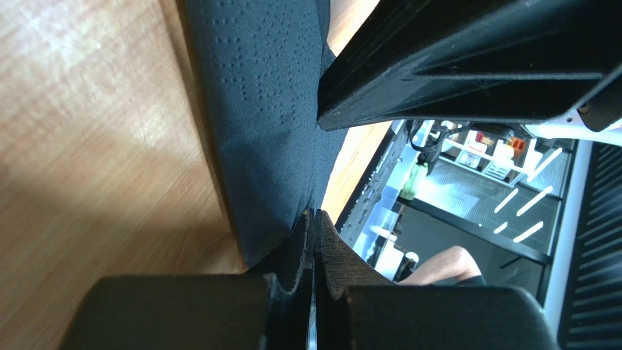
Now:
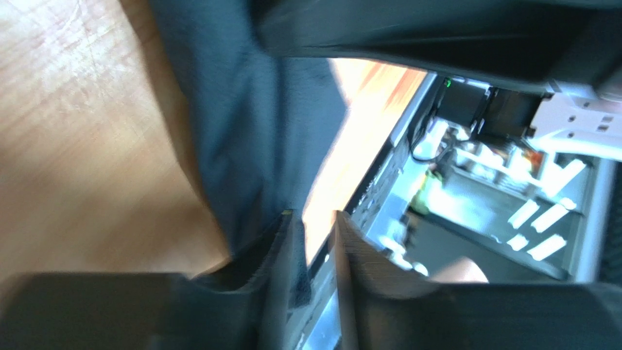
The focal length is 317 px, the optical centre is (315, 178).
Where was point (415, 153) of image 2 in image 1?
[413, 141]
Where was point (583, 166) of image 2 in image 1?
[561, 151]
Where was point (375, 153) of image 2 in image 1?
[380, 141]
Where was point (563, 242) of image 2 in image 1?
[541, 225]
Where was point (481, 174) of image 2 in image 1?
[465, 161]
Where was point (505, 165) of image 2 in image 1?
[488, 152]
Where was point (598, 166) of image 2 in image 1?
[576, 151]
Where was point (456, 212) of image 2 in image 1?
[441, 198]
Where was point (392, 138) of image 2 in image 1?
[394, 127]
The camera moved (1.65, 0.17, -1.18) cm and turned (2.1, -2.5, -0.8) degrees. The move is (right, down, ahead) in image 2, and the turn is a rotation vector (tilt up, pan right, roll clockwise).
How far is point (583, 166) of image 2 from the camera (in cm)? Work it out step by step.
Match in image 1: (561, 151)
Lens distortion: small
Without the rotation = (561, 151) rotated by (-2.1, 2.5, 0.8) degrees = (584, 166)
Parallax in x = 584 − 583 = 1 px, too small to triangulate
Depth ≈ 395.4 cm
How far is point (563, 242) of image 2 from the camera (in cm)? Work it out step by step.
Match in image 1: (541, 225)
Lens distortion: small
Without the rotation = (541, 225) rotated by (-2.1, 2.5, 0.8) degrees = (563, 242)
Parallax in x = 563 − 563 = 0 px, too small to triangulate
Depth ≈ 370.8 cm
